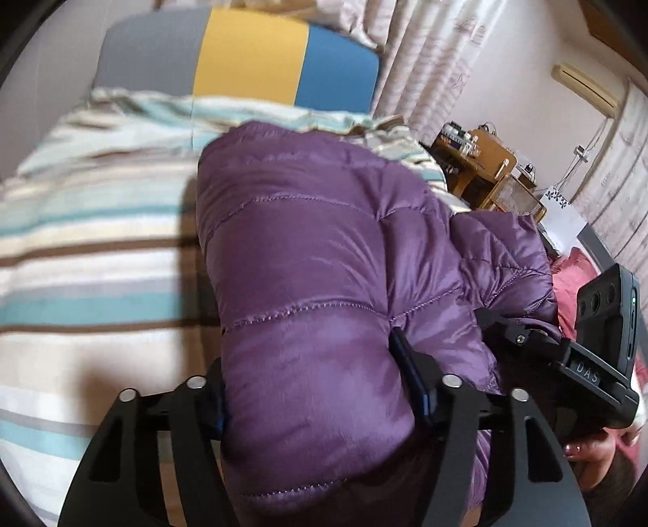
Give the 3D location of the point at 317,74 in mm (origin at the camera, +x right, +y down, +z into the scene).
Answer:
(-27, -749, 743)

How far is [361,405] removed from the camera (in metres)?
0.073

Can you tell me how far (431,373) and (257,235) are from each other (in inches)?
3.79

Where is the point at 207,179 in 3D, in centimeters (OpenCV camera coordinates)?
(-8.8, -6.9, 16.6)

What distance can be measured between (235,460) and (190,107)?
0.833m

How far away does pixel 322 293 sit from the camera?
0.098 m

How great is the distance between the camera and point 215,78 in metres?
0.582

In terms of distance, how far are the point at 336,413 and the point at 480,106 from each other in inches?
93.36

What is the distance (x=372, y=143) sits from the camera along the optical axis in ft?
2.723

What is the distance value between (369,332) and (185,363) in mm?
123

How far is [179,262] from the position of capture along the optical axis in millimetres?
188

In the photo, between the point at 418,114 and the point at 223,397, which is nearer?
the point at 223,397

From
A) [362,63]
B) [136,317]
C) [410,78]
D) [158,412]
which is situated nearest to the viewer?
[158,412]

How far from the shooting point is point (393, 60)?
0.830m

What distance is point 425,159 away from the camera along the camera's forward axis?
79.6cm

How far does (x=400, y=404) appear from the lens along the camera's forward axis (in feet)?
0.256

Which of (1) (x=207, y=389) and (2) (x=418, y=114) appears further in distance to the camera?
(2) (x=418, y=114)
